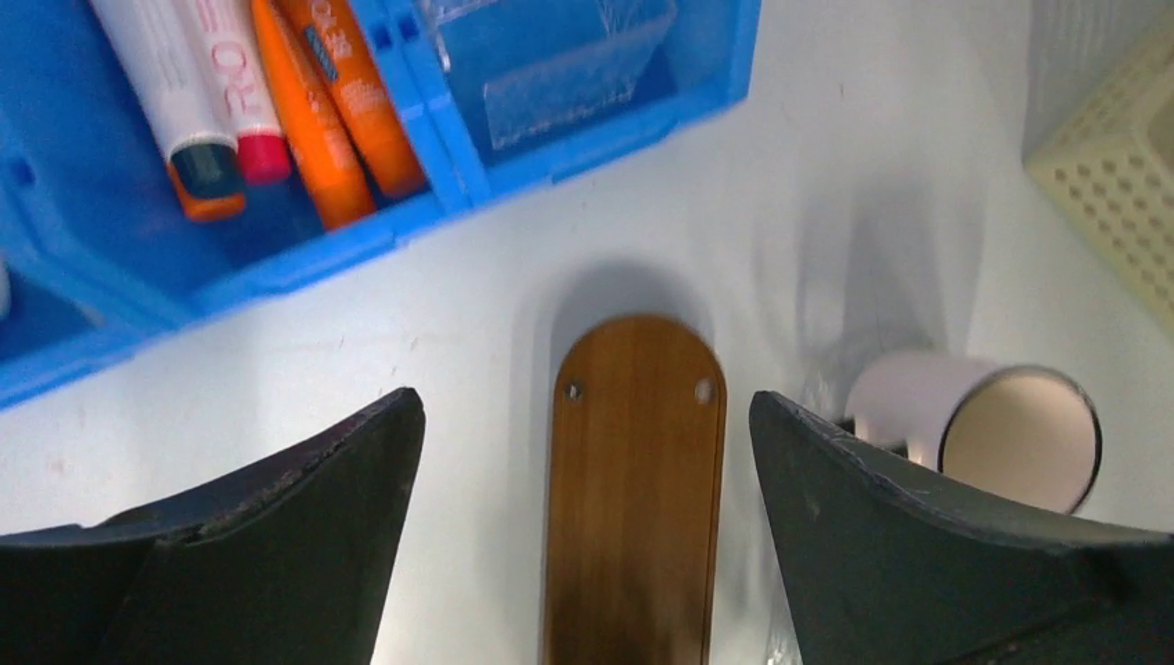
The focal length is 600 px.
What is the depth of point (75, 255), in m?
0.227
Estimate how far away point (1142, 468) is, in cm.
41.4
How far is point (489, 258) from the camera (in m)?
0.353
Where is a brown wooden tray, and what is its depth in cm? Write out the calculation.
Position in the image: (636, 485)
Opposite edges: (548, 487), (720, 493)
Span in the image = sqrt((720 - 548)**2 + (493 - 487)**2) = 172 px
Physical span ~ 10.2 cm
Depth = focal length * physical span / span in the image = 600 * 10.2 / 172 = 35.6 cm
